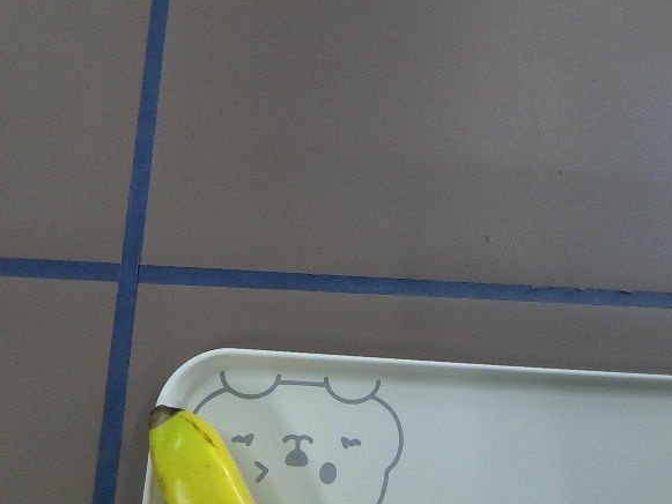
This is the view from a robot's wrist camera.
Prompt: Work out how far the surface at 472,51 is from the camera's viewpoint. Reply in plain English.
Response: The depth is 36.0 centimetres.

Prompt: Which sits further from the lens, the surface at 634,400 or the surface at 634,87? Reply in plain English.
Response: Probably the surface at 634,87.

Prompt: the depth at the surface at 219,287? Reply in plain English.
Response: Close to 29.6 centimetres.

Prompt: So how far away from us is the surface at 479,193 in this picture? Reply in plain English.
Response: Around 33.6 centimetres.

